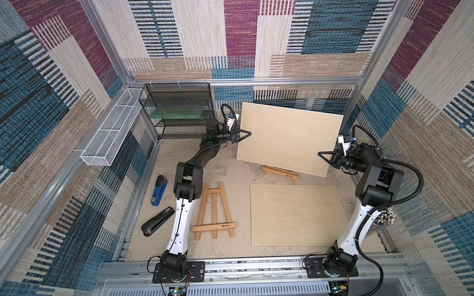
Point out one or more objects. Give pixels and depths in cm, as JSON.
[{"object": "white wire mesh basket", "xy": [104, 144], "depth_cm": 73.2}, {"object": "green board on shelf", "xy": [161, 112], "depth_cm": 100.7}]
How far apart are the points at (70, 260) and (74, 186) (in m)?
0.24
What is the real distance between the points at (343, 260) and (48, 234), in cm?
95.0
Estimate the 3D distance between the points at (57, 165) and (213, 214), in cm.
60.1
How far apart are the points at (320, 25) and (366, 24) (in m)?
0.19
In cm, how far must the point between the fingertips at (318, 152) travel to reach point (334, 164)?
8.8
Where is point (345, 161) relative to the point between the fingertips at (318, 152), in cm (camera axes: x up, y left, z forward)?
-4.1, -9.2, -5.8
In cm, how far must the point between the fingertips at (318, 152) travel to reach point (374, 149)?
21.8
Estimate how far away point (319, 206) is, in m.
0.93
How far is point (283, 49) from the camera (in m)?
0.85
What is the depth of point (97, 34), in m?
0.76
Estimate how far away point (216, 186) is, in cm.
98.7
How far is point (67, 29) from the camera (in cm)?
62.7
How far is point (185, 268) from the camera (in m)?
0.69
